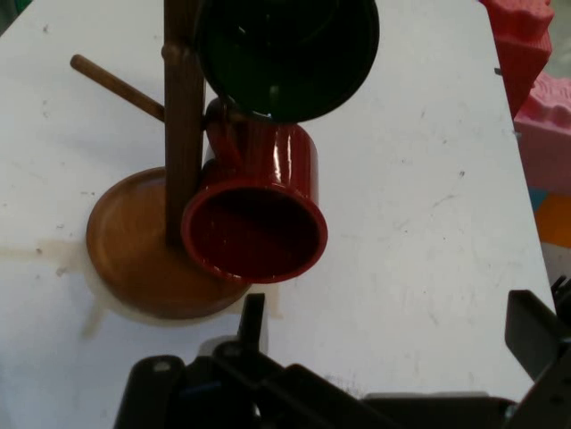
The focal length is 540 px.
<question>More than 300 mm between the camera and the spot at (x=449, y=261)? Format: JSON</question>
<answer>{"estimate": true}</answer>
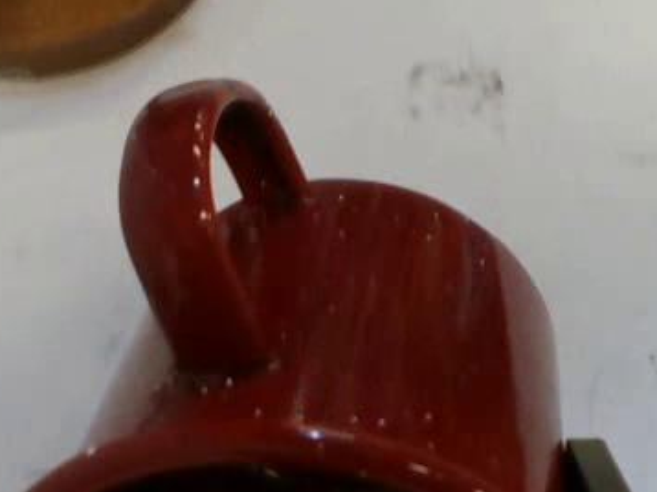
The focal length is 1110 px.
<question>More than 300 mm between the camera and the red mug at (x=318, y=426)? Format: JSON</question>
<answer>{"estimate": false}</answer>
